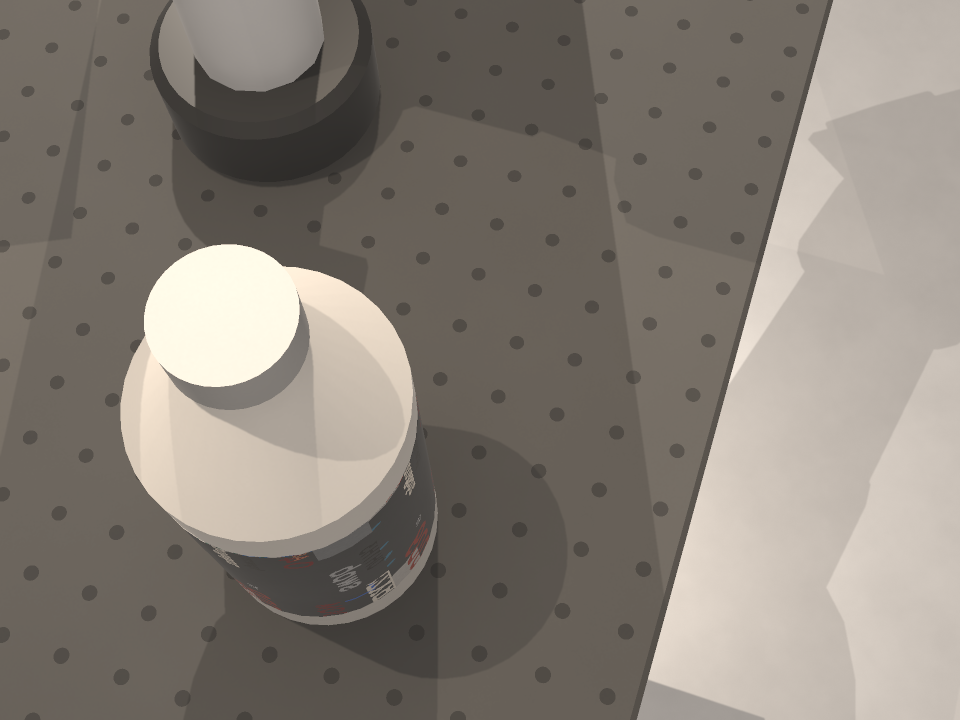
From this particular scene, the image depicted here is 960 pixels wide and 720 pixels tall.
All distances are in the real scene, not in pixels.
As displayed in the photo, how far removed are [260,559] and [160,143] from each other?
20.1cm

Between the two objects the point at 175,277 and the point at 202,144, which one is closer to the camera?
the point at 175,277

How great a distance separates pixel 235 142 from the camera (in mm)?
395

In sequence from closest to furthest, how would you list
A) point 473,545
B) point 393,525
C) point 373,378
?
point 373,378 → point 393,525 → point 473,545

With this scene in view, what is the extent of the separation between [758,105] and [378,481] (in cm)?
23.3

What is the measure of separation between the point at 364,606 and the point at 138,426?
0.11 meters

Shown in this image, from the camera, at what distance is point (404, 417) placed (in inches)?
10.75

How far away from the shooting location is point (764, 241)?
41.1cm

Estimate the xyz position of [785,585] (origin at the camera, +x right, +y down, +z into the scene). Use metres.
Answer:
(0.276, 0.204, 1.098)

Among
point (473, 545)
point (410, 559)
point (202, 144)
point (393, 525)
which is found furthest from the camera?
point (202, 144)

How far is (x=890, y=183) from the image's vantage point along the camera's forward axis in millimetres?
1249

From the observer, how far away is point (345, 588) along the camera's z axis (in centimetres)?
32.3

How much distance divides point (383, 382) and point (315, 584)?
0.07m

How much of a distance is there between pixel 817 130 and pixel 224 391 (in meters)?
1.15

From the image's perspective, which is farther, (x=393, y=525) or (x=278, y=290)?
(x=393, y=525)

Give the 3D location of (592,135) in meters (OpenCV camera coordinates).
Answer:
(0.039, -0.079, 0.426)

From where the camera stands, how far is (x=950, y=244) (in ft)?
4.01

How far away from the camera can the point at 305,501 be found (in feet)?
0.85

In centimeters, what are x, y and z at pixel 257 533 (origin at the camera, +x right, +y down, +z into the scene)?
(-4.8, 3.8, 26.4)

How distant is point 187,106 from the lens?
394mm

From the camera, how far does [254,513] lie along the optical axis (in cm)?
26.0

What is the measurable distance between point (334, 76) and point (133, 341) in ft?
0.36

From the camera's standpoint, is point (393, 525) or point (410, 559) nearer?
point (393, 525)
